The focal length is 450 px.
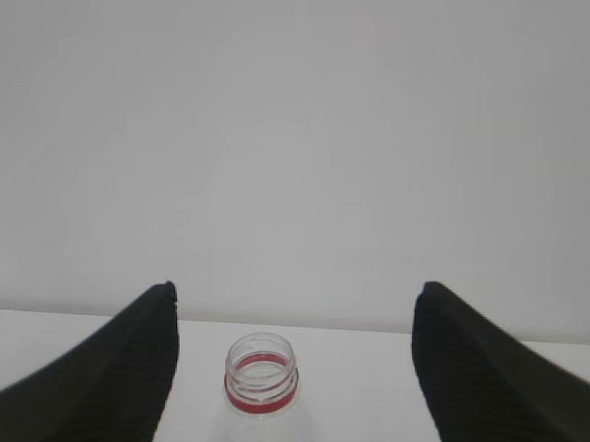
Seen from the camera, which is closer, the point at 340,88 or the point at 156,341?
the point at 156,341

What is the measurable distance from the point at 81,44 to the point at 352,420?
1.435 ft

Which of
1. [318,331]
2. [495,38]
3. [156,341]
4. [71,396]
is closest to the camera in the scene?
[71,396]

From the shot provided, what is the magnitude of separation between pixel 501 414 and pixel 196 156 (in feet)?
1.42

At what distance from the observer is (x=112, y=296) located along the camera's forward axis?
57.4 centimetres

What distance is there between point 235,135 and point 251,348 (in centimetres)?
29.5

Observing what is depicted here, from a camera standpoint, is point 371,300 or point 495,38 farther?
point 371,300

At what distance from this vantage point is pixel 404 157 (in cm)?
45.5

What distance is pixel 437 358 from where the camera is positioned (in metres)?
0.10

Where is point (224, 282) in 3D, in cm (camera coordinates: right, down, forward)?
(-8.8, 9.4, 54.7)

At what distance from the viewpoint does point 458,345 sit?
3.59 inches

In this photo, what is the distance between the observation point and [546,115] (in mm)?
424

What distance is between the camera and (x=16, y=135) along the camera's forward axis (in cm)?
48.5

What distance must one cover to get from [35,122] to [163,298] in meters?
0.45

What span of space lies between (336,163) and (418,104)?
0.10m

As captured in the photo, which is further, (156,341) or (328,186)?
(328,186)

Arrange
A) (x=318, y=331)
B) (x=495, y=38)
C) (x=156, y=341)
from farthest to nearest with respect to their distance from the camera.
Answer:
(x=318, y=331), (x=495, y=38), (x=156, y=341)

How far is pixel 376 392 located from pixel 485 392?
1.329ft

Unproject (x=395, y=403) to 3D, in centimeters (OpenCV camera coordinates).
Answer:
(9.5, 19.3, 44.0)

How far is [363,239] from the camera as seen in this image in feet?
1.65

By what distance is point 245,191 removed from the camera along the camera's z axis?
19.28 inches

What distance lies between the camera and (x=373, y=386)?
0.46 meters

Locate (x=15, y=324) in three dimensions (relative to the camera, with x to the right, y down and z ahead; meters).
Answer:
(-0.343, 0.147, 0.555)
